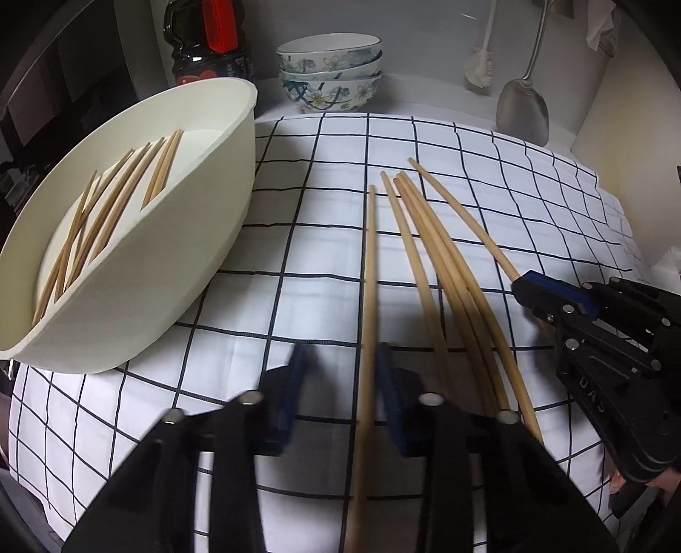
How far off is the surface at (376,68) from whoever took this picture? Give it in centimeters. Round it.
21

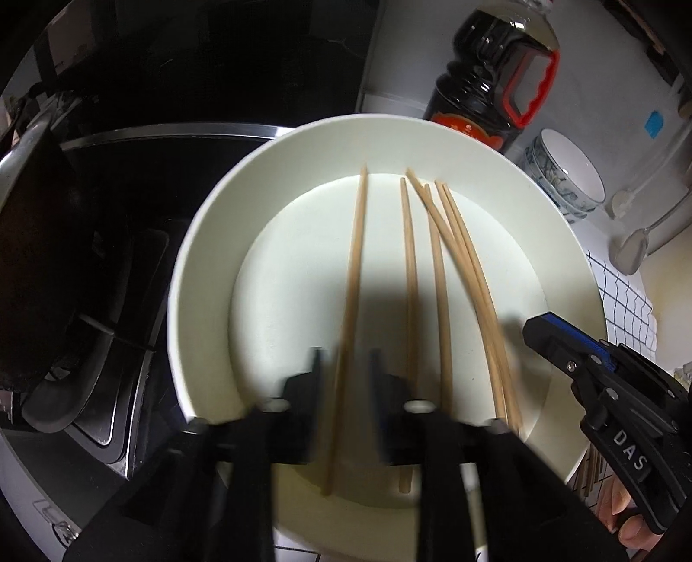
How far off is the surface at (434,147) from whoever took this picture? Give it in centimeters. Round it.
19

